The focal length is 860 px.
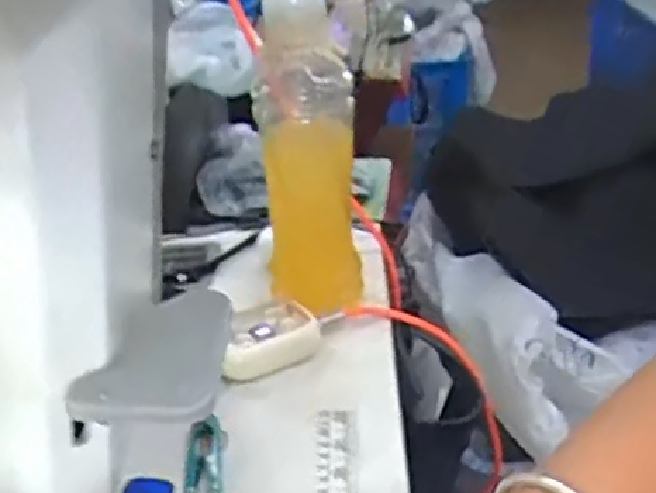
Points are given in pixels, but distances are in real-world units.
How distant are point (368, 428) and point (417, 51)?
81.20 inches

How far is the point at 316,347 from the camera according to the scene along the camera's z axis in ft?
1.892

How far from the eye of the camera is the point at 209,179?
93.1 centimetres

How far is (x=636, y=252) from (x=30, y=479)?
2.421 feet

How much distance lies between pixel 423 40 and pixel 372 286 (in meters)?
1.947

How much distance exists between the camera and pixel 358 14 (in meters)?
1.488

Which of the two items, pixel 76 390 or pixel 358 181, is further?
pixel 358 181

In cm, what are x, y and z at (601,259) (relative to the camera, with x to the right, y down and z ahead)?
(31.0, 1.6, 99.1)

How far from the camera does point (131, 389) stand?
397mm

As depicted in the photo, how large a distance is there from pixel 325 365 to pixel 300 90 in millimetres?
182

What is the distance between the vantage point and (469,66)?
235.9cm

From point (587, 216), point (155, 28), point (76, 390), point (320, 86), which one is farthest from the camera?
point (587, 216)

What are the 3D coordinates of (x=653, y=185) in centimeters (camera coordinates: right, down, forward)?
(31.2, -5.8, 84.5)

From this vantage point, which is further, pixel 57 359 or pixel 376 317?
pixel 376 317

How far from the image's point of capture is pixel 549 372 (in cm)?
70.5

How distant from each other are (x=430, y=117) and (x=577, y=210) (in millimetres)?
1313

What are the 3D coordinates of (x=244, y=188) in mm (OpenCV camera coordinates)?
(-88, -61, 895)

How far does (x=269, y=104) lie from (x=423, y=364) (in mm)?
212

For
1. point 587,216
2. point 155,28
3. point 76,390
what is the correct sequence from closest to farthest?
1. point 76,390
2. point 155,28
3. point 587,216

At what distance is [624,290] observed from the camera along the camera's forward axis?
103.1 cm

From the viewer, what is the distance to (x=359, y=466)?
48.5cm

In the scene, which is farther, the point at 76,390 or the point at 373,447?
the point at 373,447

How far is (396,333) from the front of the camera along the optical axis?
0.622 meters
